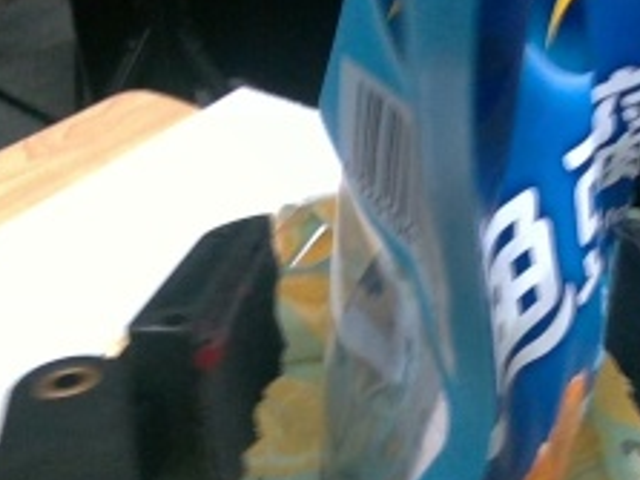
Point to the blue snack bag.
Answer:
[497,188]

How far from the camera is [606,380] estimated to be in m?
0.204

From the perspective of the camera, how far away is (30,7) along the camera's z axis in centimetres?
215.7

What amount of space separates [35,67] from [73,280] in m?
1.729

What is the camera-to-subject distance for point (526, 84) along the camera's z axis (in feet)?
0.324

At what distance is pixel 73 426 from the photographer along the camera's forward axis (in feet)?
0.205

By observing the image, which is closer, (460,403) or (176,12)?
(460,403)

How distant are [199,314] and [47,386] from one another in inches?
0.68

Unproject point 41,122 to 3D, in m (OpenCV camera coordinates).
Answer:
(-0.678, -0.289, 1.613)

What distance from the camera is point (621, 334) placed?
0.306ft

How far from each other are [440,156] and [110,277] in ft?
0.845

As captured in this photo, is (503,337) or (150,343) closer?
(150,343)

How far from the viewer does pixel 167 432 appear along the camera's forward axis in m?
0.075

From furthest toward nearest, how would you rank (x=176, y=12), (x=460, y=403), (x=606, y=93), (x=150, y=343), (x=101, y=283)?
(x=176, y=12) → (x=101, y=283) → (x=606, y=93) → (x=460, y=403) → (x=150, y=343)

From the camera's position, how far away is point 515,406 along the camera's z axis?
0.111m

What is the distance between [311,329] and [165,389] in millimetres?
167

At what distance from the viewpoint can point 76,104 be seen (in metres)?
1.584

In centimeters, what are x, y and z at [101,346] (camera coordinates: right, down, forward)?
(-9.2, 4.5, 27.7)
